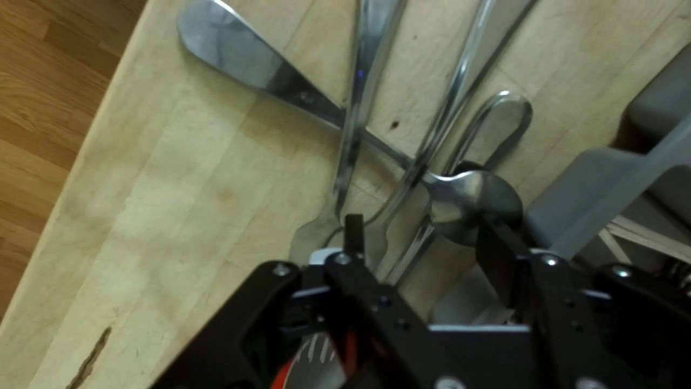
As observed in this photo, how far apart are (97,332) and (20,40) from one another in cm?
105.7

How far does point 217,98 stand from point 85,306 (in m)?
0.115

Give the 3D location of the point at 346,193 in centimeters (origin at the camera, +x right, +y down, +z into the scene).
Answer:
(-0.1, -0.1, 16.9)

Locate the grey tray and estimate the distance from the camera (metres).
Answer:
(571, 189), 0.162 metres

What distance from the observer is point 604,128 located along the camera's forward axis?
0.172 m

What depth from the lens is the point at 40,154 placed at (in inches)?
40.61

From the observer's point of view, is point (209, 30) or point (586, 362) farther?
point (209, 30)

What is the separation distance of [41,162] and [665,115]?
128.6cm

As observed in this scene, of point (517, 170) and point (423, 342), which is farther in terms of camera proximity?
point (517, 170)

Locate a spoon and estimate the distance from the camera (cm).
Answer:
(455, 196), 16.7 cm

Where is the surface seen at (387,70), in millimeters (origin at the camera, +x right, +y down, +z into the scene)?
(15, -47, 149)

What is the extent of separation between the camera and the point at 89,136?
14.7cm

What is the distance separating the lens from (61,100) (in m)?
0.980

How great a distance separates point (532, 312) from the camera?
0.348ft

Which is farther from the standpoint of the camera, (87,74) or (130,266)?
(87,74)

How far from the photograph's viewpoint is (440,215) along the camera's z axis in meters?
0.171

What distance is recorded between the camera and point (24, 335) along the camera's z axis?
7.08 inches

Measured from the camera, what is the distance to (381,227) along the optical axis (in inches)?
6.93

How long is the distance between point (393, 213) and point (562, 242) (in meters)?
0.066
